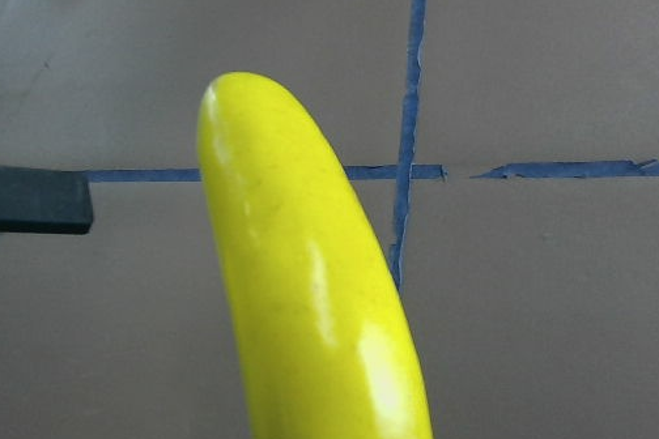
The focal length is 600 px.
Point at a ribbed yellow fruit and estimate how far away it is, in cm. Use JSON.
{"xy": [328, 359], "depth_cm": 10.9}
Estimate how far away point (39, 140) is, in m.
0.498
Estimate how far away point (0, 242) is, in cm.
46.9
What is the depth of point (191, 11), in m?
0.496
